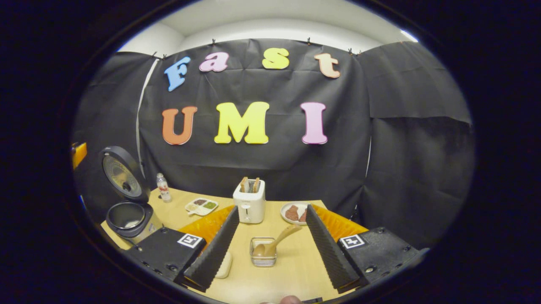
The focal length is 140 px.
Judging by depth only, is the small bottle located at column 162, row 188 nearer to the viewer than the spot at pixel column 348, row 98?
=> yes
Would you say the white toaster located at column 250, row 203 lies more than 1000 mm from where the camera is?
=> no
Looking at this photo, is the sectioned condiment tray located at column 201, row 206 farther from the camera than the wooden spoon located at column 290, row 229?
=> yes
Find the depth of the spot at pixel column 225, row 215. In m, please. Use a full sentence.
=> The estimated depth of the spot at pixel column 225, row 215 from the camera is 0.12 m.
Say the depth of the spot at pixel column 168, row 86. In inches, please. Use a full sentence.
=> The spot at pixel column 168, row 86 has a depth from the camera of 29 in.
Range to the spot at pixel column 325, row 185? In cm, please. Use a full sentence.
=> The spot at pixel column 325, row 185 sits 87 cm from the camera.
